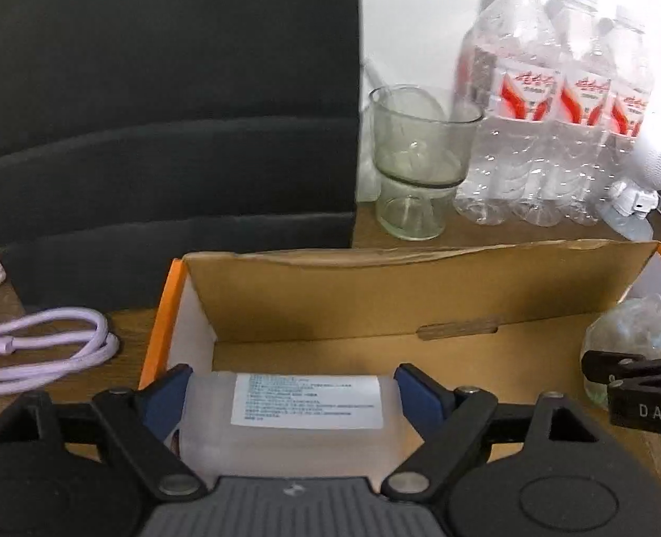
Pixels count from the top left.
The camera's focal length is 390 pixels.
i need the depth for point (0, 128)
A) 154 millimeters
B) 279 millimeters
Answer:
A) 154 millimeters
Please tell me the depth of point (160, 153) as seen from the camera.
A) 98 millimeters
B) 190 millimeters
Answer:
B) 190 millimeters
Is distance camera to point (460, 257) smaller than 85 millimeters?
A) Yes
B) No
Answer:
B) No
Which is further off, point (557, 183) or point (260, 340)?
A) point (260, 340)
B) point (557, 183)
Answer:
B) point (557, 183)
